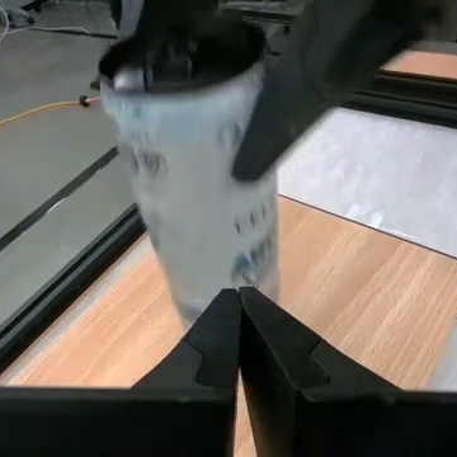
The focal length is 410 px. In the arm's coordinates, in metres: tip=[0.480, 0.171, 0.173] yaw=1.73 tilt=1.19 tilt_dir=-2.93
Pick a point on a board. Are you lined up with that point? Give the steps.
Board: at (358, 298)
Going straight down, the gripper lands: below the picture
Error right in the picture: about 0.072 m
Error up in the picture: about 0.092 m
Picture right, in the arm's axes = (cos(yaw), sin(yaw)) = (cos(1.73), sin(1.73)) = (-0.159, 0.987)
Picture up, in the arm's axes = (-sin(yaw), cos(yaw)) = (-0.987, -0.159)
Move = error right * picture right + error up * picture up = 0.072 * (-0.159, 0.987) + 0.092 * (-0.987, -0.159) = (-0.102, 0.056) m
Goal = tip + move = (0.480, 0.171) + (-0.102, 0.056) = (0.378, 0.227) m
Length of the move = sqrt((-0.102)^2 + 0.056^2) = 0.116 m
Lined up (within 0.02 m)? 0.116 >= 0.02, so no
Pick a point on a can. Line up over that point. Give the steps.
Can: at (194, 165)
Going straight down, the gripper lands: below the picture
Error right in the picture: about -0.008 m
Error up in the picture: about 0.043 m
Picture right, in the arm's axes = (cos(yaw), sin(yaw)) = (cos(1.73), sin(1.73)) = (-0.159, 0.987)
Picture up, in the arm's axes = (-sin(yaw), cos(yaw)) = (-0.987, -0.159)
Move = error right * picture right + error up * picture up = -0.008 * (-0.159, 0.987) + 0.043 * (-0.987, -0.159) = (-0.041, -0.015) m
Goal = tip + move = (0.480, 0.171) + (-0.041, -0.015) = (0.439, 0.156) m
Length of the move = sqrt((-0.041)^2 + (-0.015)^2) = 0.044 m
Lined up before moving (within 0.02 m)? 0.044 >= 0.02, so no
